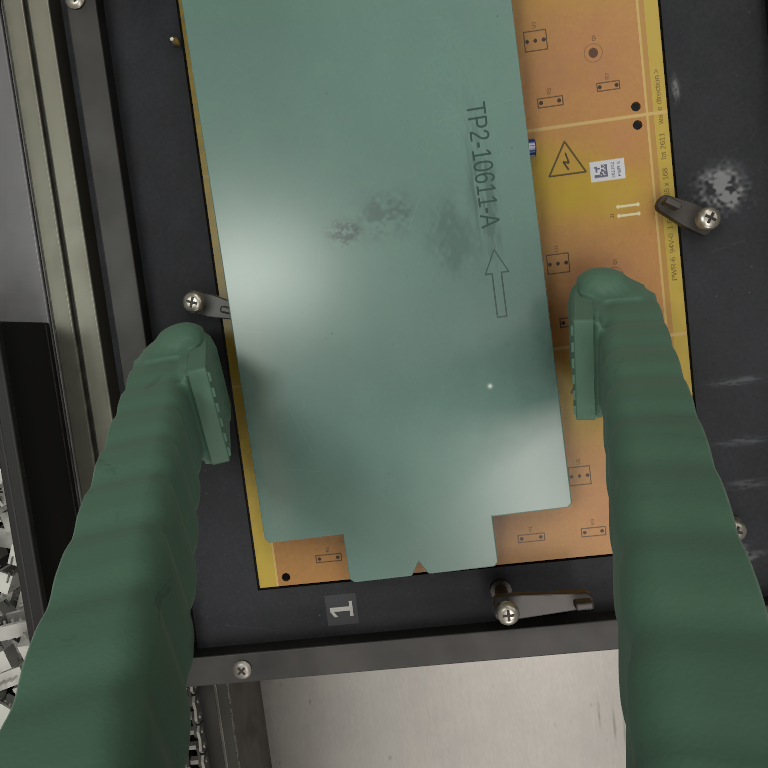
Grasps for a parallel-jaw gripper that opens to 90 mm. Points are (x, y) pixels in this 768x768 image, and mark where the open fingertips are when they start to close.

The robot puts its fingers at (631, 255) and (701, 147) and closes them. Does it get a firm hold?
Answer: Yes

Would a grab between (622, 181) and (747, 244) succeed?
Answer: Yes

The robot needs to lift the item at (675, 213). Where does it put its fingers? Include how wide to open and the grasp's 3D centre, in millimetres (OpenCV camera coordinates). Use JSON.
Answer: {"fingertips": [[663, 254], [705, 172]], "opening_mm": 31, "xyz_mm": [106, -60, 231]}

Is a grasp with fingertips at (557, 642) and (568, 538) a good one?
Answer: Yes

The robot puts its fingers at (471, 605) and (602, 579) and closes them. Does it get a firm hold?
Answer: Yes

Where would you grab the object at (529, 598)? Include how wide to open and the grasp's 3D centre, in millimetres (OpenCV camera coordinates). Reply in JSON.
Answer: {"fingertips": [[534, 549], [537, 632]], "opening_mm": 31, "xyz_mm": [56, 76, 242]}

